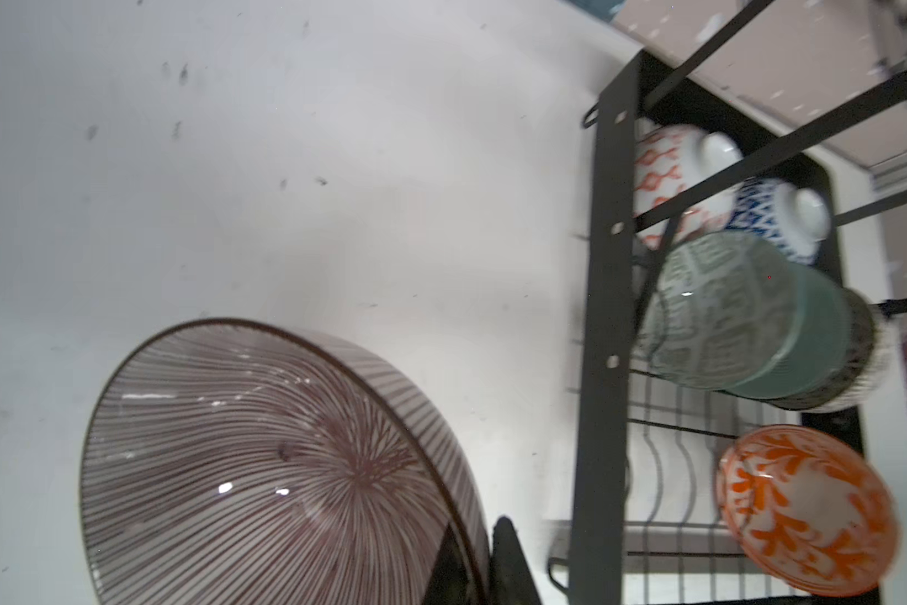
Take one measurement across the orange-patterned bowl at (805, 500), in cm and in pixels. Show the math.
Actual size ≈ 11.5 cm
Edges: (772, 574), (843, 443)
Size in pixels = √((843 - 772)² + (574 - 443)²) = 149 px
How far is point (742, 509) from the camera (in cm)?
33.7
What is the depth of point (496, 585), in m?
0.072
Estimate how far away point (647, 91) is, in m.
0.313
